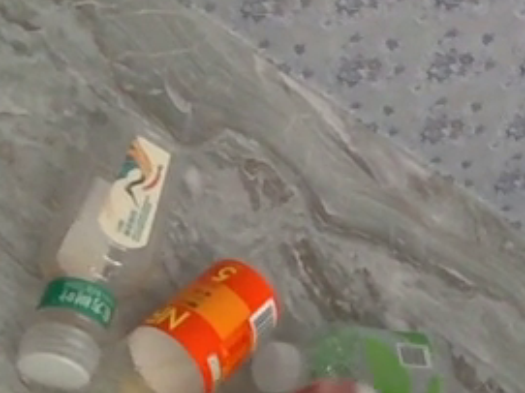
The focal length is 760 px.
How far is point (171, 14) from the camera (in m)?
0.646
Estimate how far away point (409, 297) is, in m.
0.667
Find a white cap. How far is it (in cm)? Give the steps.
Position in the image: (61, 355)
Opposite edges: (21, 349), (97, 364)
Size in the image = √((97 − 21)² + (364 − 349)²) = 77 px
Real size ≈ 3.9 cm
Distance from the camera = focal length × real size ÷ size in the image = 760 × 3.9 ÷ 77 = 38.5 cm
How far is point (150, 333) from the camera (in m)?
0.431
